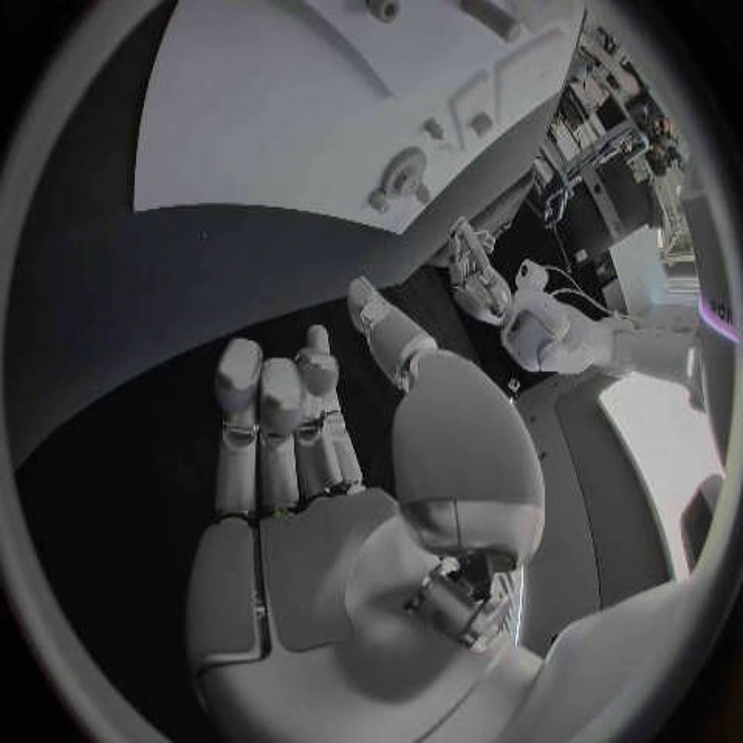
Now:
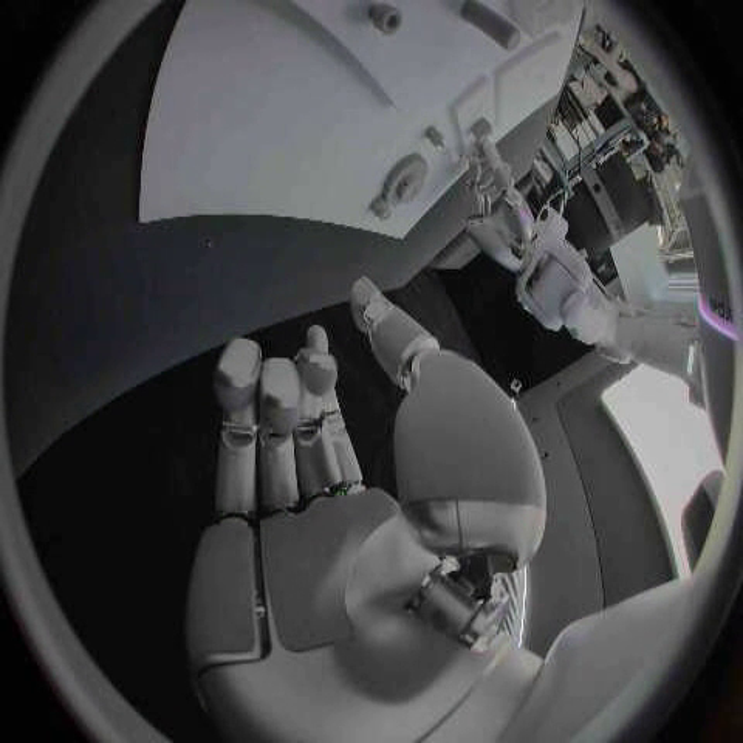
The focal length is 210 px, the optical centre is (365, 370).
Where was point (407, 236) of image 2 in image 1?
[406, 231]
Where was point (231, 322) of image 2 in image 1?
[229, 318]
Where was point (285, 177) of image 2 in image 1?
[283, 168]
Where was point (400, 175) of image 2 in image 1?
[398, 168]
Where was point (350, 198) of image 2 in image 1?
[349, 192]
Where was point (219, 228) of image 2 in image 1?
[216, 219]
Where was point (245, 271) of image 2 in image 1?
[242, 264]
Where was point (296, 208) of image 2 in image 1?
[294, 200]
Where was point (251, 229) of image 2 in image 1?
[249, 222]
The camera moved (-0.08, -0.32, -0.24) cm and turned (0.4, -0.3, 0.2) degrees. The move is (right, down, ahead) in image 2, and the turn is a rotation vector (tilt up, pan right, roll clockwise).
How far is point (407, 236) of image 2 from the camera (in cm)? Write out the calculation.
Same point in image 1: (406, 231)
Lens distortion: too large to triangulate
Depth by eye ≈ 39.5 cm
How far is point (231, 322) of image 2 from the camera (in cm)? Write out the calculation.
Same point in image 1: (229, 318)
Lens distortion: too large to triangulate
Depth by eye ≈ 23.2 cm
